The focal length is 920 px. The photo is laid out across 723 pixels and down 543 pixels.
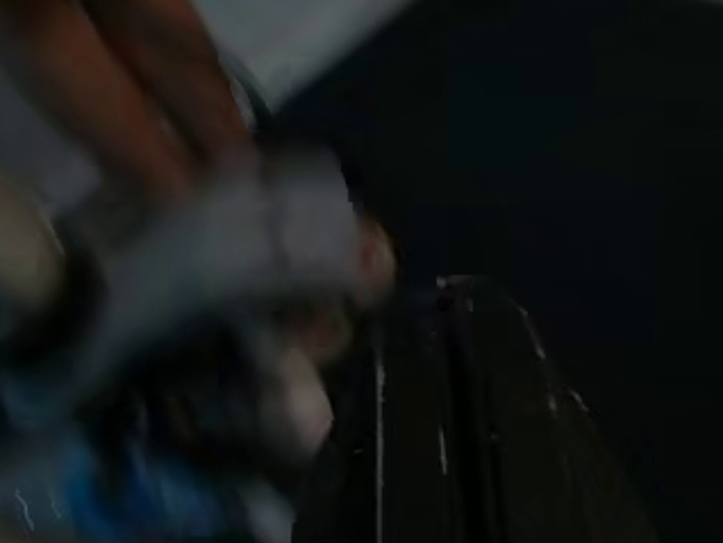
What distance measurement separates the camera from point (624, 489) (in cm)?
8.1

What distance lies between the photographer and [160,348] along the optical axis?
12.82 inches

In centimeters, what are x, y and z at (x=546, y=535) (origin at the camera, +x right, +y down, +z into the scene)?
(1.4, 2.0, 7.3)

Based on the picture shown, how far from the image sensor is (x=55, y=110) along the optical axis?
891mm

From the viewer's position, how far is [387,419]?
8.4cm

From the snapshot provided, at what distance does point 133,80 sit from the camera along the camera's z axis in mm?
908

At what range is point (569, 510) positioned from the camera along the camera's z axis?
7.5 centimetres

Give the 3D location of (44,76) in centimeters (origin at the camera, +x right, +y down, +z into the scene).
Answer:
(-30.9, -19.0, 88.0)

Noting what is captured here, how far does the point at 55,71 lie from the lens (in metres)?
0.880

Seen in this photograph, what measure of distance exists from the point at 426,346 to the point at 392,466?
0.055 ft

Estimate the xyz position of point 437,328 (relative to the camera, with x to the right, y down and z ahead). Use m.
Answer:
(0.008, 0.006, 0.095)

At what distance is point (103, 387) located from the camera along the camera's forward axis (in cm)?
33.5

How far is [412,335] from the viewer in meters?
0.095
